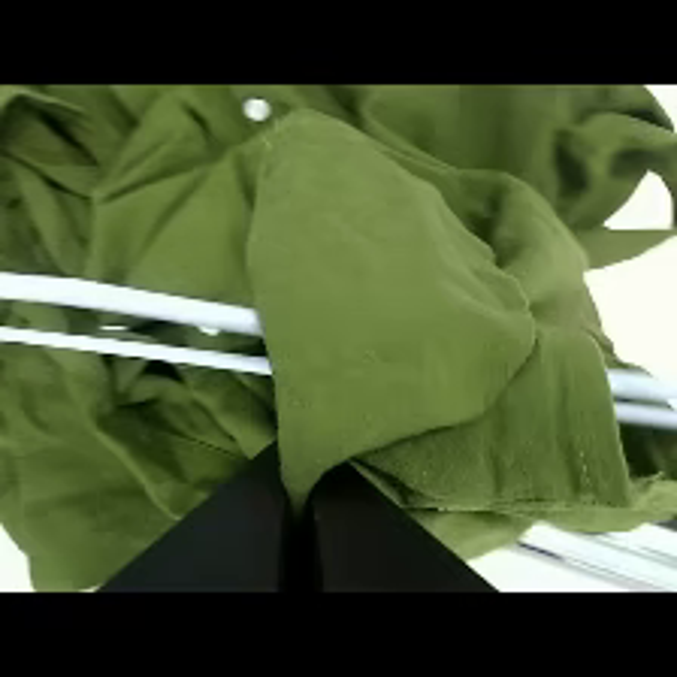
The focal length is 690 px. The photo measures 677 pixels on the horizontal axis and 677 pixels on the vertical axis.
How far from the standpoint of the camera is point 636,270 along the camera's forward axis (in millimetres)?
411

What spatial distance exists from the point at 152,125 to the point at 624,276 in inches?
11.84

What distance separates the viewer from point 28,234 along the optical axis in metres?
0.477

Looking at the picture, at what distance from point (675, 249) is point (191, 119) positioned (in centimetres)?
30.3

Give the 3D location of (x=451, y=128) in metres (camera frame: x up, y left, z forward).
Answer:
(0.146, -0.093, 0.409)

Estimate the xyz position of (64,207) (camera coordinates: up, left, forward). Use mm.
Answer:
(113, 154, 467)

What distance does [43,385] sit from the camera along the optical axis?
20.04 inches

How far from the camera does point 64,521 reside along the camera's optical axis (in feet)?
1.770

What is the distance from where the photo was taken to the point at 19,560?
0.557 metres

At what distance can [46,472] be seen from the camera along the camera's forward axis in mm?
531

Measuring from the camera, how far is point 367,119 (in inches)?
16.18

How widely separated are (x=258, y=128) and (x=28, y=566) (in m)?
0.375

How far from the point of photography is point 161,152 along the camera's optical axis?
1.400ft

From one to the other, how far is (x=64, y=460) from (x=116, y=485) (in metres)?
0.043

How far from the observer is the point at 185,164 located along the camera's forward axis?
42.9cm

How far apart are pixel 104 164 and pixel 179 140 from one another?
68 mm

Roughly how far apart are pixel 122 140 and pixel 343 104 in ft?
0.481

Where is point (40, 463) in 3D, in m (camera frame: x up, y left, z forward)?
(-0.068, 0.193, 0.530)
